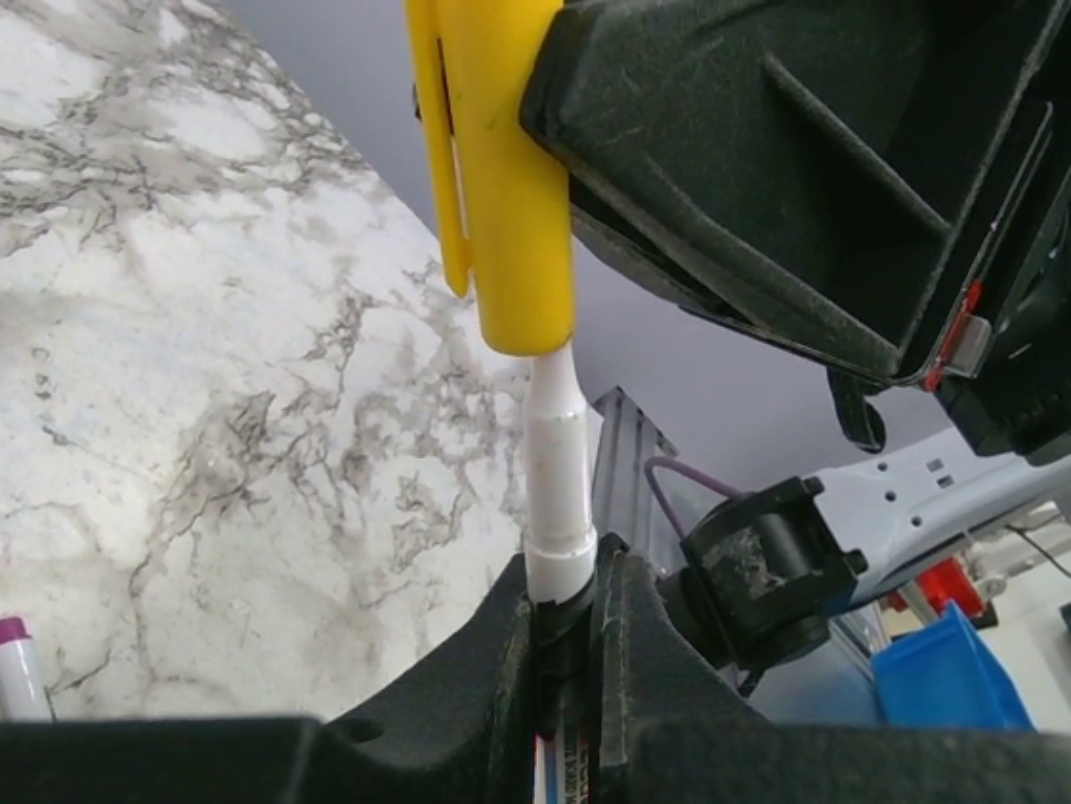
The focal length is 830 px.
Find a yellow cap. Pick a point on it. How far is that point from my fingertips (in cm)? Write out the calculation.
Where the fingertips would meet: at (574, 571), depth ~ 14.9 cm
Yellow cap: at (508, 247), depth ~ 8.6 cm
Ahead = object depth - fingertip depth = 8.6 - 14.9 = -6.3 cm
Right of the fingertips ~ -0.4 cm
Down from the fingertips ~ -4.1 cm
Distance = sqrt(ahead**2 + right**2 + down**2) = sqrt((-6.3)**2 + (-0.4)**2 + (-4.1)**2) = 7.5 cm
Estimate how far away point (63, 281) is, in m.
0.321
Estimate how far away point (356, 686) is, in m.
0.328
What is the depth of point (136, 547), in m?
0.282
